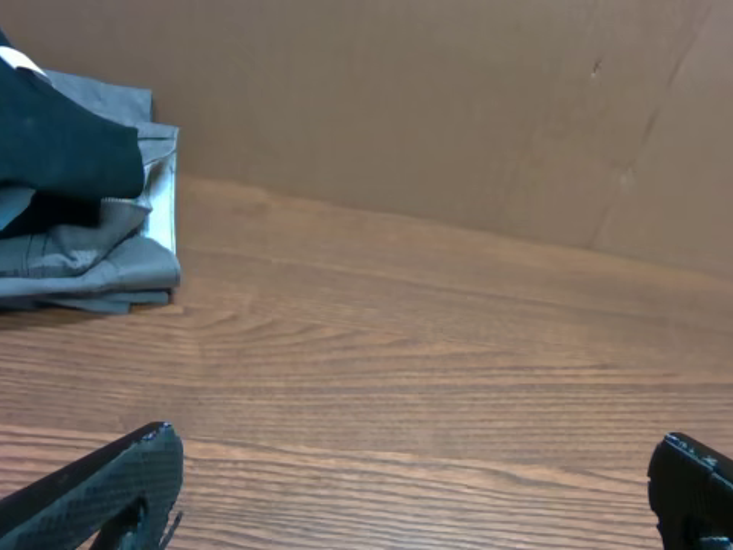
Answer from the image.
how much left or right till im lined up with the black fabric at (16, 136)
Left: 9.2 in.

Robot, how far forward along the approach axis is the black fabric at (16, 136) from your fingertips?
8.6 in.

